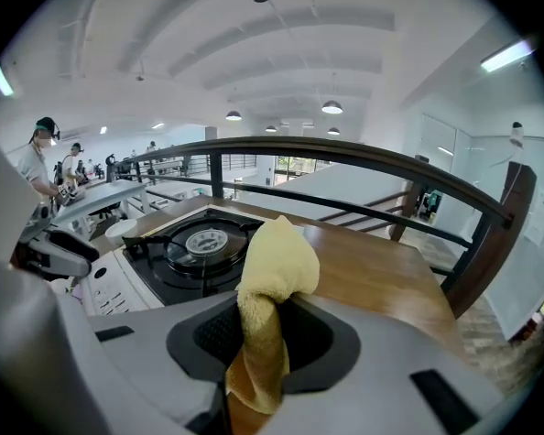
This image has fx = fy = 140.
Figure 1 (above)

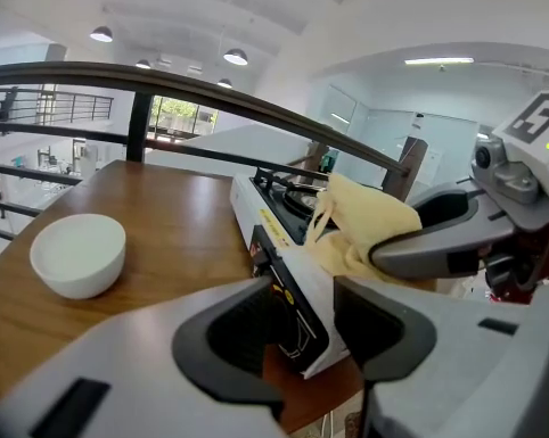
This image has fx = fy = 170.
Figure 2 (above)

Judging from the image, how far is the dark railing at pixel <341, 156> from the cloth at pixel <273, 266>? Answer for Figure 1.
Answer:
492mm
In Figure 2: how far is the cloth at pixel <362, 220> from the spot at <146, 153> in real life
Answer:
692mm
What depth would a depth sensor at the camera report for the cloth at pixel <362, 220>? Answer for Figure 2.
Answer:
114mm
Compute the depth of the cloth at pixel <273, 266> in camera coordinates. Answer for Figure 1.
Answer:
90mm
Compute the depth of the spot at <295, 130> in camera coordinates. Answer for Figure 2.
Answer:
635mm
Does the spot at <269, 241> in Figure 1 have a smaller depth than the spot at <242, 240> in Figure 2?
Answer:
Yes
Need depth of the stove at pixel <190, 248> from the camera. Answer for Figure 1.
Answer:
182mm
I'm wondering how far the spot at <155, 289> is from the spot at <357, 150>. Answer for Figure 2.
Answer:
938mm
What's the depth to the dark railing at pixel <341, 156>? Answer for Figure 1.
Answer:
436mm
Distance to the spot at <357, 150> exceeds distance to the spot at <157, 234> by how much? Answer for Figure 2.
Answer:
545mm
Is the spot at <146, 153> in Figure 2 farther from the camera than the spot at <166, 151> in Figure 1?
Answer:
No
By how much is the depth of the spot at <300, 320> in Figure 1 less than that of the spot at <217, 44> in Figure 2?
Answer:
3267mm
